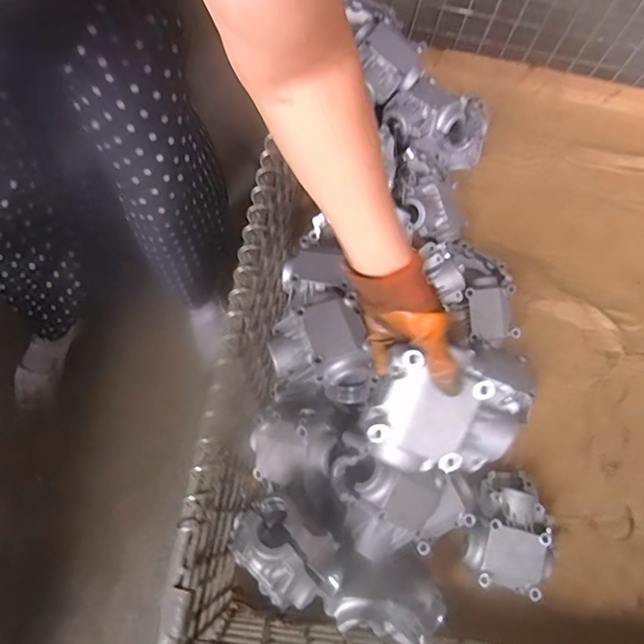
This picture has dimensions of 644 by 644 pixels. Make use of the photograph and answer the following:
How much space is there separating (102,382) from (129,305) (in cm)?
16.7

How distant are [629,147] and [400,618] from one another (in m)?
1.10

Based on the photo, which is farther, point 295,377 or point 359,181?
point 295,377

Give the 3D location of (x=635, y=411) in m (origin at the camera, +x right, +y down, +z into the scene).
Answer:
(0.585, 0.168, 0.929)

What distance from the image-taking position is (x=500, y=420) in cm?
52.0

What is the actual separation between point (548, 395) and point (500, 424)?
0.47 metres

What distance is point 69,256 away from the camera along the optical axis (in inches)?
32.78

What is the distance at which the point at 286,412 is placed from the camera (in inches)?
27.78

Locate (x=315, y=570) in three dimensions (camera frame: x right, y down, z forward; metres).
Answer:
(-0.007, 0.298, 0.597)

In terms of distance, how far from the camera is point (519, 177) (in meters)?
1.10

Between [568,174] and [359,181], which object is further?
[568,174]

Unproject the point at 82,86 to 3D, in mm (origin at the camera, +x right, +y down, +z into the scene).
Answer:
(-249, -245, 517)

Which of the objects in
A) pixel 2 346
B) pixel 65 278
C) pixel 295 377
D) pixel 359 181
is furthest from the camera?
pixel 2 346

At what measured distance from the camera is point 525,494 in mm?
786

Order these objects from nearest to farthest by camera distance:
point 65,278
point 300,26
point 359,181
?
point 300,26, point 359,181, point 65,278

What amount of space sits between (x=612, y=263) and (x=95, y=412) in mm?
1109

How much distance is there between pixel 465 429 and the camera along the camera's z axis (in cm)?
49.0

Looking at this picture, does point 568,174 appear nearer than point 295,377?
No

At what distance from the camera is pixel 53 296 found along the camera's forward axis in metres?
0.89

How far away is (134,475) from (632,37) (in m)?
1.34

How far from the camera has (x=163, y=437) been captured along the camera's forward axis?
1016 mm

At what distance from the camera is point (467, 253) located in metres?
0.95

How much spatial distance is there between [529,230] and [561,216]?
8.5 cm
